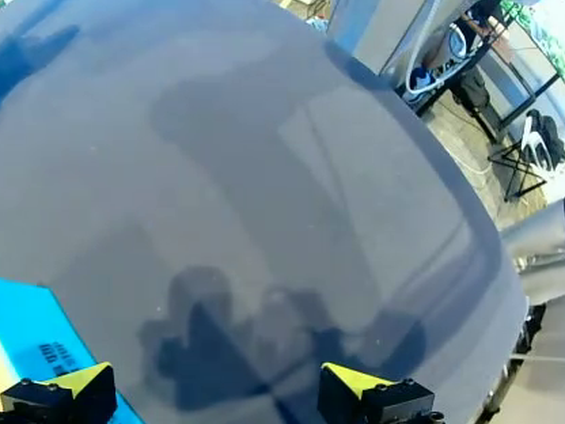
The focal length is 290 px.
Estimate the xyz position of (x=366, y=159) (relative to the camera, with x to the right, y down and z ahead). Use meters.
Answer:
(0.127, -0.080, 0.417)

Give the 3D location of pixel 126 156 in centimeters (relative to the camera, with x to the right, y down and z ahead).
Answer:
(-19.8, -7.9, 33.4)

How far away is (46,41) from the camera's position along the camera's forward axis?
38.6cm

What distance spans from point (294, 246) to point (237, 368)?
6.20 inches

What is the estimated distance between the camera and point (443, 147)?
483 millimetres

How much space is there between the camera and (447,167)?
0.47 meters

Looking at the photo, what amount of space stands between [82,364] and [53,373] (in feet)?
0.19

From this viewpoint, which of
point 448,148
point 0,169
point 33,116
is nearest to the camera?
point 0,169

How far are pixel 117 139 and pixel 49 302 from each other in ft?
0.77

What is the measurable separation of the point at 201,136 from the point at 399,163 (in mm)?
303

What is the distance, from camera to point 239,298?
30.9 cm

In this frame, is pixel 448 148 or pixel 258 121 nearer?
pixel 258 121

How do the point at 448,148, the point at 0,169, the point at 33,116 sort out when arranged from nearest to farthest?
1. the point at 0,169
2. the point at 33,116
3. the point at 448,148

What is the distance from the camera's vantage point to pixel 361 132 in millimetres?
434

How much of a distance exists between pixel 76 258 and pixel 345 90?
481 millimetres

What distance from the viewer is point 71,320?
0.818 ft

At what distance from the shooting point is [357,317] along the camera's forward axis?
0.34 m

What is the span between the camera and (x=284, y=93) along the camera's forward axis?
1.396 feet

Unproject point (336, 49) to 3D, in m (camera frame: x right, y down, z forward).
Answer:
(0.122, -0.322, 0.501)

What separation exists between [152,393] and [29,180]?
13.44 inches

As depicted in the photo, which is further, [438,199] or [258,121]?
[438,199]

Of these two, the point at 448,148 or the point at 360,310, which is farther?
the point at 448,148

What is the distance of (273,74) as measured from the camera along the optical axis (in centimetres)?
43.6
